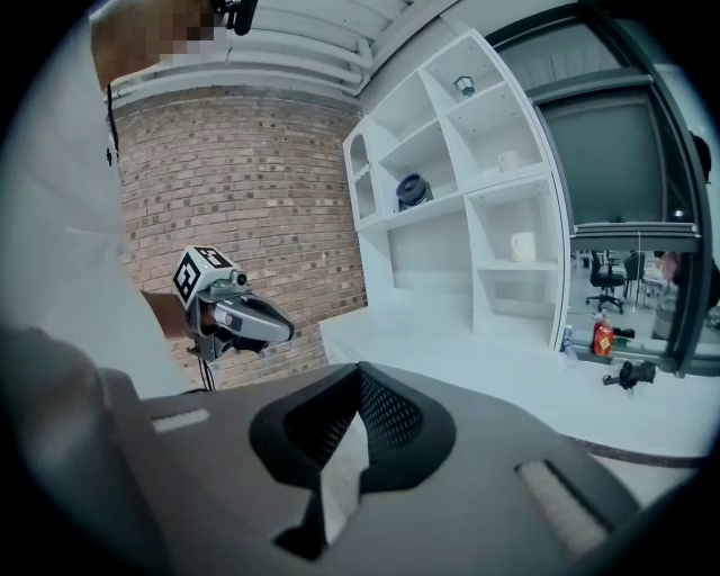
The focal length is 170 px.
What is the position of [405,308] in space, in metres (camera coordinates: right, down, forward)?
(0.272, 0.148, 0.992)

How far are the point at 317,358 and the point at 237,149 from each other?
149.8 centimetres

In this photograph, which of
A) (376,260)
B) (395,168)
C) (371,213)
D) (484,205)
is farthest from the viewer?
(376,260)

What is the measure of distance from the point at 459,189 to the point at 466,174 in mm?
76

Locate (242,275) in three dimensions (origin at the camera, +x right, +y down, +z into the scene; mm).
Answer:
(-182, -14, 233)

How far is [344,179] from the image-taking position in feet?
3.823

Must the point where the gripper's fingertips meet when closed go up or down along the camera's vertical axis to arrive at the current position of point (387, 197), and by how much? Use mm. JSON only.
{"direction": "up", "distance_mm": 516}

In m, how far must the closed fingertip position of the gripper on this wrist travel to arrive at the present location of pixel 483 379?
0.439

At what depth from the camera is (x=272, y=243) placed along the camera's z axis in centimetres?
94.6

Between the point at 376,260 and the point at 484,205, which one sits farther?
the point at 376,260

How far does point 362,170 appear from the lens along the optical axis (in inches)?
35.00

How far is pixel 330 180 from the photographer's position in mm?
1108

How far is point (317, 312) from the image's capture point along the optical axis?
1.118 metres

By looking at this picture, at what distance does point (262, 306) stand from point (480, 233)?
70.9 cm

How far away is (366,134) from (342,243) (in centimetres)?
71.6

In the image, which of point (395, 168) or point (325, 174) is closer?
point (395, 168)

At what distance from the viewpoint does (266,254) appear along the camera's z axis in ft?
3.047

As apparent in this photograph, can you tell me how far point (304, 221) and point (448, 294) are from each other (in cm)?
99.9

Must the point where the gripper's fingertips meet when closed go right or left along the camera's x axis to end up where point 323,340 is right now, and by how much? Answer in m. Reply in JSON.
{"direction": "left", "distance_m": 0.212}

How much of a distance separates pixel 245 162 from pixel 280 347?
3.905 feet

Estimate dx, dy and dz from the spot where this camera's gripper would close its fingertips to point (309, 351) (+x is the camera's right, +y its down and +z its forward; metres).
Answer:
(-0.337, 0.410, 0.988)

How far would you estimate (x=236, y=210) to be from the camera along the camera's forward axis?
2.678 feet

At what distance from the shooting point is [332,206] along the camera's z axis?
1.131 meters

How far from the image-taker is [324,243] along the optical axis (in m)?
1.119

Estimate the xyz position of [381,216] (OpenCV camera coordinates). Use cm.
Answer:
(11.5, -35.6, 85.3)

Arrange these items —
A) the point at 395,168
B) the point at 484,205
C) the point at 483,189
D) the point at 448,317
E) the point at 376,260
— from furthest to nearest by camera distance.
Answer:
1. the point at 376,260
2. the point at 395,168
3. the point at 448,317
4. the point at 484,205
5. the point at 483,189

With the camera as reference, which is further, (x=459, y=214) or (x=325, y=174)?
(x=325, y=174)
